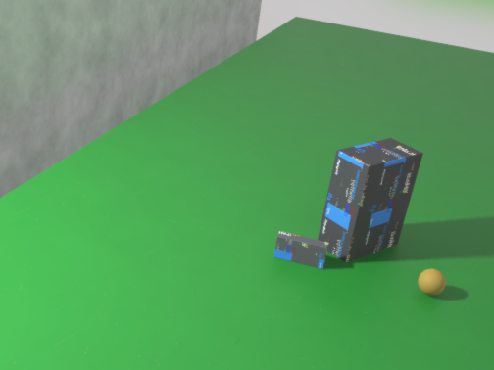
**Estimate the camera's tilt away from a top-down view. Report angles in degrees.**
Roughly 64 deg

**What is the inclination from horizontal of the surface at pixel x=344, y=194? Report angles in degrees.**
Roughly 90 deg

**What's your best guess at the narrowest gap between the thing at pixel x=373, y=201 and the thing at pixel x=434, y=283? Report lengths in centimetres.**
Roughly 7.5cm

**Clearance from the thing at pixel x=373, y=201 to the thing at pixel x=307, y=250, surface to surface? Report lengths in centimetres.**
Roughly 2.5cm

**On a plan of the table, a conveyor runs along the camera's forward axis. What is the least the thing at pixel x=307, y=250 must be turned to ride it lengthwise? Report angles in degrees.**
Roughly 80 deg

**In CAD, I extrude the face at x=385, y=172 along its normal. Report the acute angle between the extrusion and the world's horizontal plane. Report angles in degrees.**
Roughly 0 deg

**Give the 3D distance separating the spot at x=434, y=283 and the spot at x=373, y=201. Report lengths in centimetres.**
Roughly 11.6cm

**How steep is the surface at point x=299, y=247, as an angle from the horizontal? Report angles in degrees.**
Roughly 89 deg

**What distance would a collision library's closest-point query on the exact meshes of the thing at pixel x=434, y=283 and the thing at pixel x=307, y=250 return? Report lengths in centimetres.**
Roughly 10.8cm

